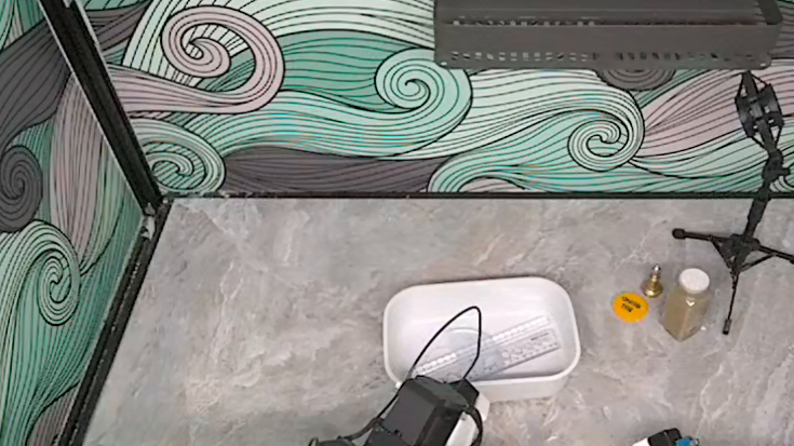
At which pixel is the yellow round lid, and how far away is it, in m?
(627, 306), 1.099 m
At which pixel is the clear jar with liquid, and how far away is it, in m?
(686, 308), 1.005 m
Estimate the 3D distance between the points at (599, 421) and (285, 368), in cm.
41.3
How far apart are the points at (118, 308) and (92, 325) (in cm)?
5.6
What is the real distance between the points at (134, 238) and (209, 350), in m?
0.307
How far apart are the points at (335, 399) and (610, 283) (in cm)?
41.7
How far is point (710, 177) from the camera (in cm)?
124.8
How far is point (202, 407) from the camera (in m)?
0.999
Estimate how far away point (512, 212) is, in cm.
122.6
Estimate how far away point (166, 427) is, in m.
0.975
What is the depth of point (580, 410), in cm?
100.0
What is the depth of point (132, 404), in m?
1.001
